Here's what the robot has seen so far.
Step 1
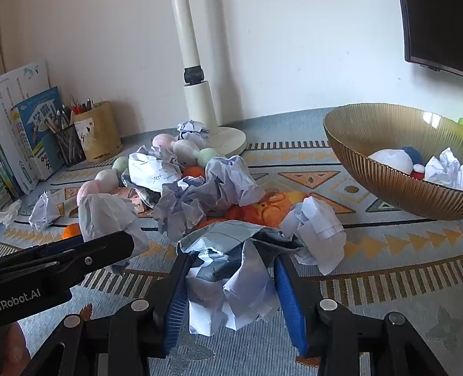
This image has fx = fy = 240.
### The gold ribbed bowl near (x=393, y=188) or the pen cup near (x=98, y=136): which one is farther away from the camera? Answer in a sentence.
That would be the pen cup.

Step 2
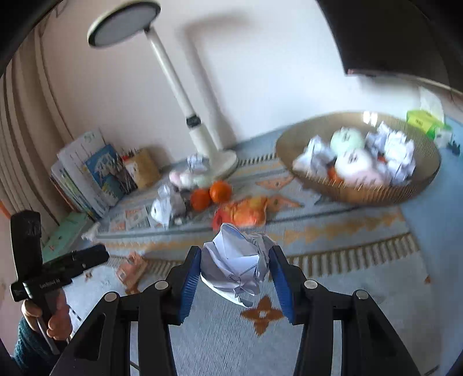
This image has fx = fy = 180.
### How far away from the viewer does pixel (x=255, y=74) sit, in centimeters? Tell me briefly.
Roughly 34.7 centimetres.

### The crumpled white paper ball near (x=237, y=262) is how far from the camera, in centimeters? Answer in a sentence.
I'd estimate 10.3 centimetres.

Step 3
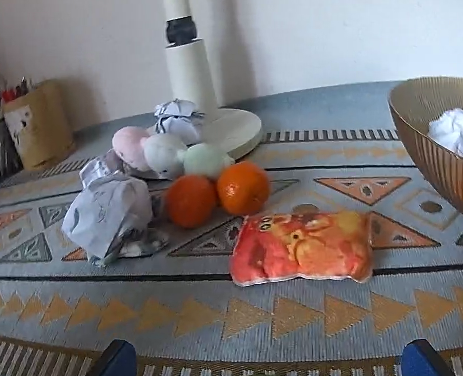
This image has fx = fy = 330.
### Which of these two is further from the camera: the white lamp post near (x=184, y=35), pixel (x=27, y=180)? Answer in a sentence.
The farther one is pixel (x=27, y=180).

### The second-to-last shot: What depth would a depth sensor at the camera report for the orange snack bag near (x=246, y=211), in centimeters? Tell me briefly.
24.2 centimetres, roughly.

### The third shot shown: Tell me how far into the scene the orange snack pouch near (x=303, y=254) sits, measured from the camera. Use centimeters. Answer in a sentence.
I'd estimate 17.5 centimetres.

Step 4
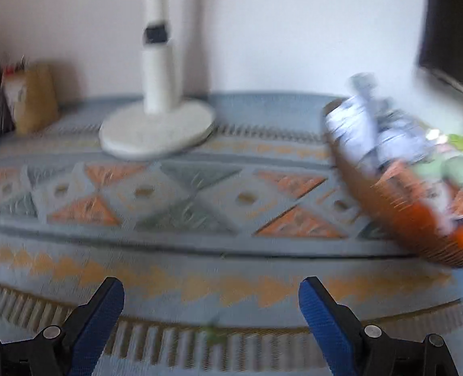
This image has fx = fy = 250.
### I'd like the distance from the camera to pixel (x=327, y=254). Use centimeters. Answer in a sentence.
It's roughly 19.2 centimetres from the lens.

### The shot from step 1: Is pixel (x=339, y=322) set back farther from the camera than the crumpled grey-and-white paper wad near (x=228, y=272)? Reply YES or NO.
NO

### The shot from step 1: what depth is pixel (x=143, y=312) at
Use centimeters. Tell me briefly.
6.9 centimetres or so.

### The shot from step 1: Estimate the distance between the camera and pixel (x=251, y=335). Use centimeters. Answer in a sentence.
The depth is 13.9 centimetres.

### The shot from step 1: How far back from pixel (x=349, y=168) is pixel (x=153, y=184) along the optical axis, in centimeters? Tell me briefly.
Just about 3.4 centimetres.

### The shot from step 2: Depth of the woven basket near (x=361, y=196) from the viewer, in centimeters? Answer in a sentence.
It's roughly 14.4 centimetres from the lens.

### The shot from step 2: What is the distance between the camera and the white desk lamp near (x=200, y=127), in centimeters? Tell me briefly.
39.9 centimetres.

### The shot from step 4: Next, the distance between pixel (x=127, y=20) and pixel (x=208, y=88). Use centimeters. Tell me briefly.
17.9 centimetres or so.

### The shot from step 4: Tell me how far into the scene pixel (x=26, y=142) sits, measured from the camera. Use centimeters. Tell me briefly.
30.5 centimetres.

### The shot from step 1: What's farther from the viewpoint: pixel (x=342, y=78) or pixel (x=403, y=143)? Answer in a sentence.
Pixel (x=342, y=78) sits farther back.

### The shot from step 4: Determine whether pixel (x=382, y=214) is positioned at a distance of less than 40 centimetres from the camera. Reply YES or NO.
YES

